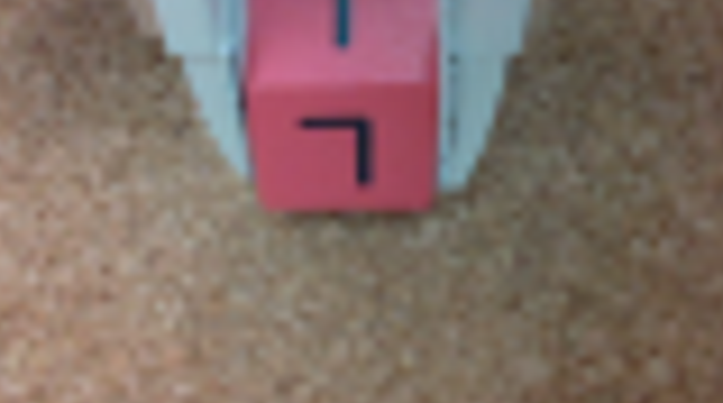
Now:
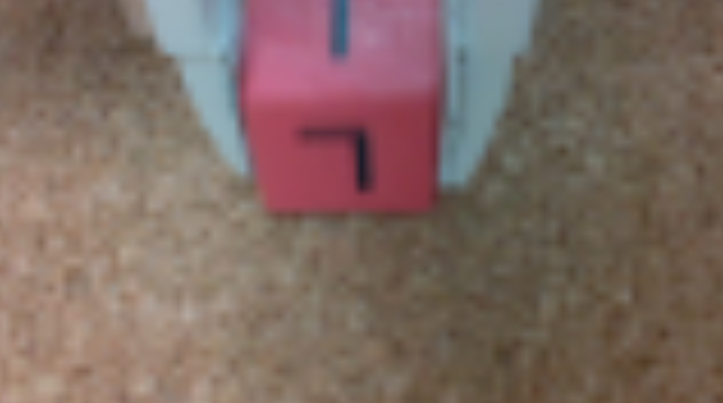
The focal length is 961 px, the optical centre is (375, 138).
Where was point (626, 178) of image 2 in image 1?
[453, 252]
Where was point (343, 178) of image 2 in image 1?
moved
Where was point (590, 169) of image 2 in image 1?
[424, 235]
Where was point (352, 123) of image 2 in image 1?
moved
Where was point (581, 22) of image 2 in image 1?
hidden
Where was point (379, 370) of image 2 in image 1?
[173, 374]
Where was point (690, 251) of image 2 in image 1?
[481, 335]
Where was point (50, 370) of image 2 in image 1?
out of view
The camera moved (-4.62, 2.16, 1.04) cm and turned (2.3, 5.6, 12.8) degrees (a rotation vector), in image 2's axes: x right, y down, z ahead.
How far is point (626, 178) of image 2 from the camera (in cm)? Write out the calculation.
Same point in image 1: (453, 252)
Lens distortion: small
Corrected for the turn = (453, 252) rotated by (-2.3, -5.6, -12.8) degrees = (387, 281)
Parallax in x = 387 − 626 = -239 px
Pixels from centre = 387 − 375 = 12 px
Depth = (focal length × move right − pixels from centre × move ahead) ÷ parallax = (961 × (-4.62) − 12 × 1.04) ÷ (-239) = (-4439.82 − 12.48) ÷ (-239) = -4452.3 ÷ (-239) = 18.6 cm
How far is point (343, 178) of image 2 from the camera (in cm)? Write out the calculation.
Same point in image 1: it moved, so can't triangulate
Depth ≈ 17.8 cm
